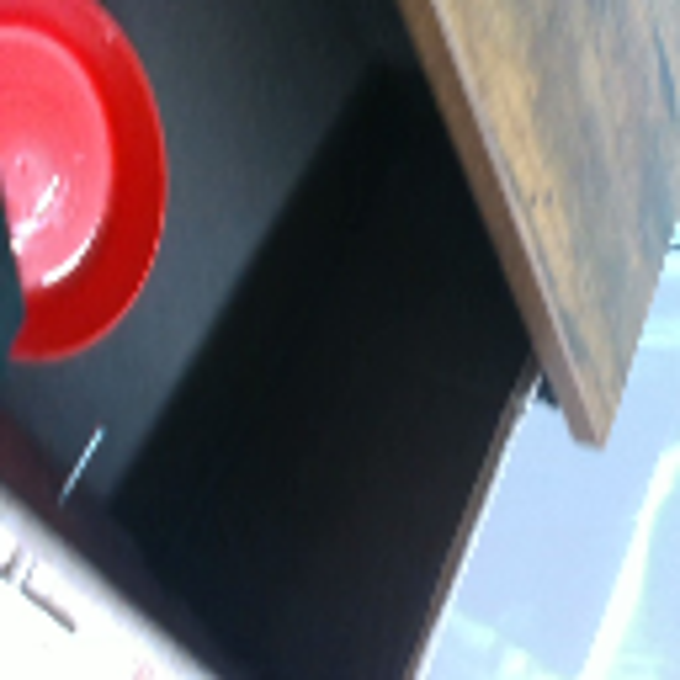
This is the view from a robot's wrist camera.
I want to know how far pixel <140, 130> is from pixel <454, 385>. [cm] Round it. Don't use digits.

nineteen centimetres

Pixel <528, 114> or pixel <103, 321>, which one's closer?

pixel <528, 114>

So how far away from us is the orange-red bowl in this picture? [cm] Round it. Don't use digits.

thirty-six centimetres

